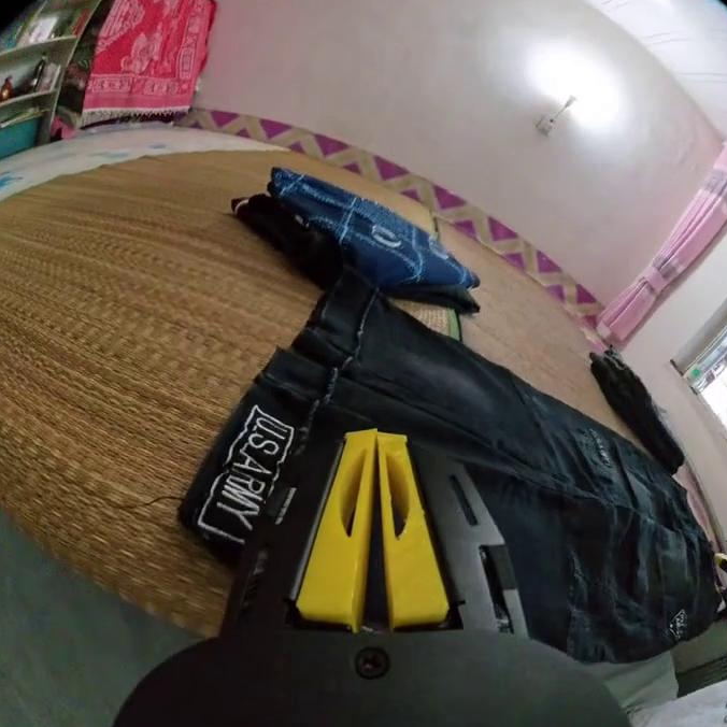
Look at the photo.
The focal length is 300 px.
**Could you figure out which of the point at 217,290 and the point at 289,610 is farther away?**
the point at 217,290

**Find how much deeper the point at 523,245 is than the point at 413,295 in this image. (in millimeters)**
about 1474 mm

**Taking the point at 462,360 as the reference, how far behind it is the point at 584,342 in depth in millimeters?**
about 814 mm

**distance the point at 462,360 and the point at 523,245
(in millimeters)**
about 2051 mm

**Checking: how far is the point at 293,523 from my camera right now in millimeters?**
about 74 mm

**How far is it from the point at 289,610 over to the point at 217,290 in millimeters?**
about 337 mm

**Between the point at 584,342 and the point at 413,295, what's the distance in millimeters?**
about 1217 mm

